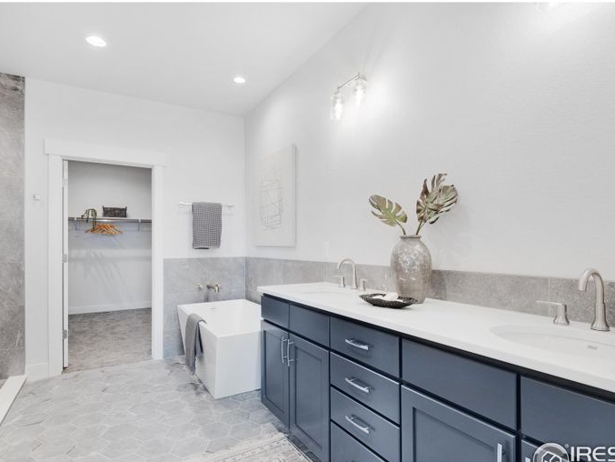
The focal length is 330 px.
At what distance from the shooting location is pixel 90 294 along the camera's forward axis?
18.0ft

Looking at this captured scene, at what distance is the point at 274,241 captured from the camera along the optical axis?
3.28m

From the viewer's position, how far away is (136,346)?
384cm

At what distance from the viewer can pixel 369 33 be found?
2.26 meters

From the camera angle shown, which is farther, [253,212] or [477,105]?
[253,212]

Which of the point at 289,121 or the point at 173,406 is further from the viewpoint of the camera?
the point at 289,121

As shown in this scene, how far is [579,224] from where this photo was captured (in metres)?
1.21

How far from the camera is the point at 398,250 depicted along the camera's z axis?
1.69 meters

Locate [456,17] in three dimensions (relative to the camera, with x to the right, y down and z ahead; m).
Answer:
(0.74, -1.06, 1.71)

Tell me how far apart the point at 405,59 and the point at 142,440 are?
2779 millimetres

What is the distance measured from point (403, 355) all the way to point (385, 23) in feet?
6.54

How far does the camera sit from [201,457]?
1817 millimetres

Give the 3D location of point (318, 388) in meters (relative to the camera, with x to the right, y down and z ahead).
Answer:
(0.05, 0.80, 1.65)

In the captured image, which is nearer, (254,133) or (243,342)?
(243,342)

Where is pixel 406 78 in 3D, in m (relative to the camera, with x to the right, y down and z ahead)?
(0.57, -0.88, 1.97)

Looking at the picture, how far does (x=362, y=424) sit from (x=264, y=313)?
1.06m

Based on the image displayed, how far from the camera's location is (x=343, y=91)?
2.46 m

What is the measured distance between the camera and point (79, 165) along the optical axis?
5422mm

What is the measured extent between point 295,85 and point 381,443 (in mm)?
2839

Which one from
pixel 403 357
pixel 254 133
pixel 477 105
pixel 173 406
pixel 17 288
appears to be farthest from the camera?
pixel 254 133

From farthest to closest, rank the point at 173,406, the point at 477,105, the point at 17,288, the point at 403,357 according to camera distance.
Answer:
1. the point at 17,288
2. the point at 173,406
3. the point at 477,105
4. the point at 403,357

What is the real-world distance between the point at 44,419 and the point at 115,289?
12.3ft

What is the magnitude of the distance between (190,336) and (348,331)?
1.92m
